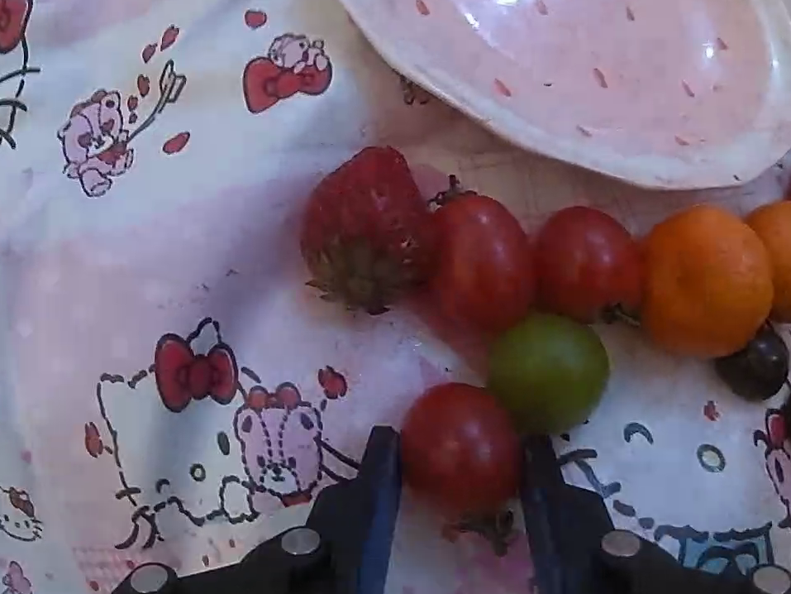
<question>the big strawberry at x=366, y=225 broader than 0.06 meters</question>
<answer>no</answer>
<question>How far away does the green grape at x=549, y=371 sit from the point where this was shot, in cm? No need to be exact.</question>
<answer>12 centimeters, roughly.</answer>
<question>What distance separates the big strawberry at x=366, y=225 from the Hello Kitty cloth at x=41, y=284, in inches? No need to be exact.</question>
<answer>Somewhere around 3 inches.</answer>
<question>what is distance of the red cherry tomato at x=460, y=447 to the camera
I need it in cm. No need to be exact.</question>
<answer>11 centimeters or so.</answer>
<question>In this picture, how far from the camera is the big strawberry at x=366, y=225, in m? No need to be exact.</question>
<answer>0.11 meters or so.</answer>
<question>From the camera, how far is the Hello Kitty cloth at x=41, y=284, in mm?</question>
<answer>It's about 99 millimeters away.</answer>
